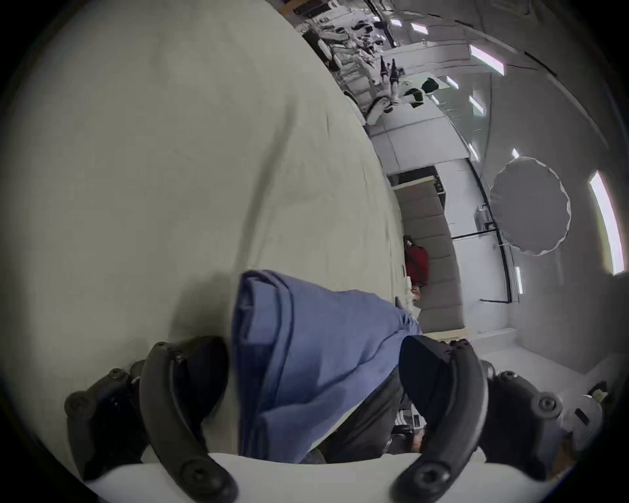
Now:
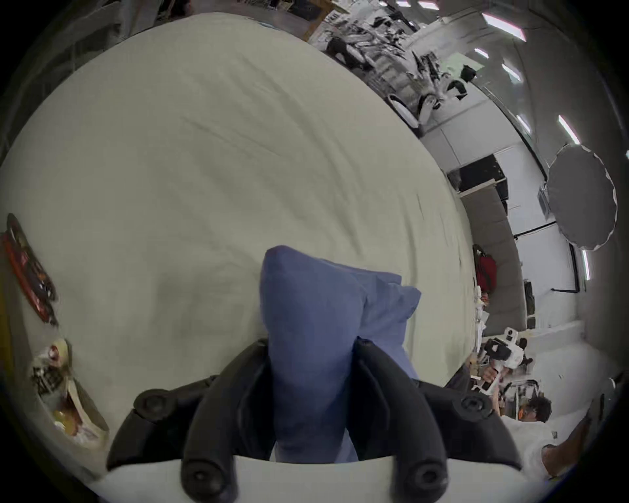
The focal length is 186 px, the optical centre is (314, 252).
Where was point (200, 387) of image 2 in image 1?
on the gripper
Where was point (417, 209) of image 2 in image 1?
[318, 116]
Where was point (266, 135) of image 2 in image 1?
out of view
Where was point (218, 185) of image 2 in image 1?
out of view
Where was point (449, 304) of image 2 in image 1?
[366, 263]
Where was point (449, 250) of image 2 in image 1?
[370, 204]
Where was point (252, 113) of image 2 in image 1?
out of view
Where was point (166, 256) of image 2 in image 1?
out of view
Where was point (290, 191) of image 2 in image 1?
out of view
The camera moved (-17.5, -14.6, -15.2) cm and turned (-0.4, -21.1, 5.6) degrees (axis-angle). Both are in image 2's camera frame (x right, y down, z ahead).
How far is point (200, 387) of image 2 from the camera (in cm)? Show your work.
In image 1: it moves with the camera, so can't triangulate
Depth by eye ~ 5.9 cm
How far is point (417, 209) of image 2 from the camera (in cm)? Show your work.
In image 1: (318, 116)
Lens distortion: too large to triangulate
Depth by eye ~ 41.5 cm
